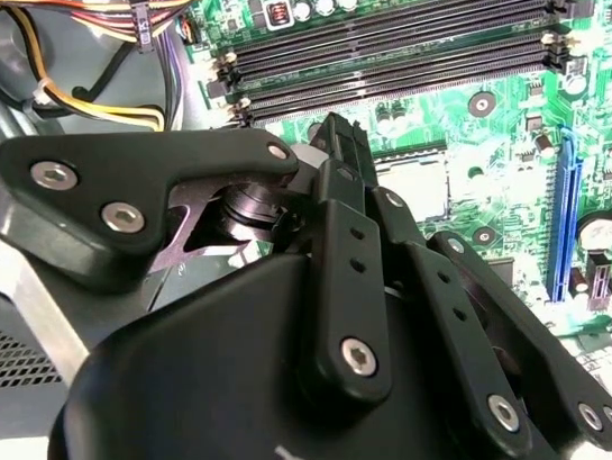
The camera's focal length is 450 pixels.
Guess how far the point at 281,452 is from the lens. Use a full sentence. Along the camera's viewing axis, the point at 281,452 is 2.3in out.
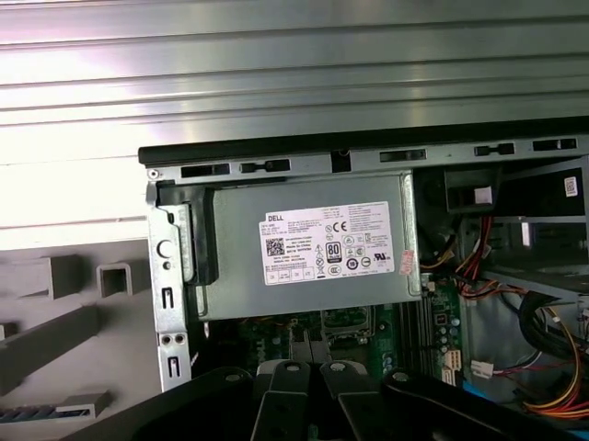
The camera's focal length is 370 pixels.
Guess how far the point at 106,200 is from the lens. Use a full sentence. Along the camera's viewing axis, the point at 106,200 is 14.4in out.
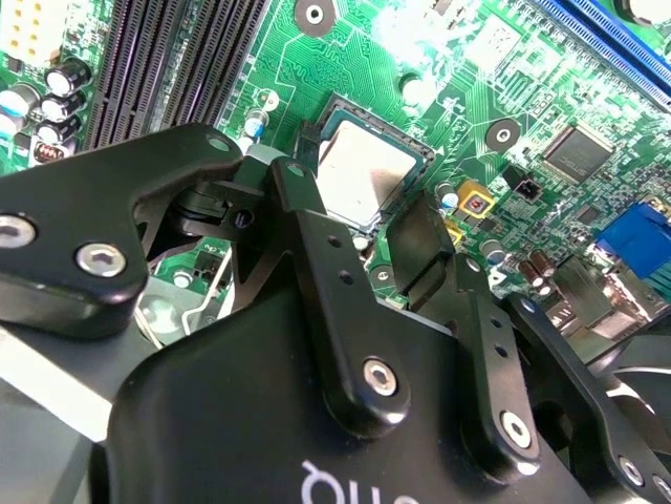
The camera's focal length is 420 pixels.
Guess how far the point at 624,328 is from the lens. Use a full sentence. Along the camera's viewing axis, the point at 624,328 is 6.1in out.
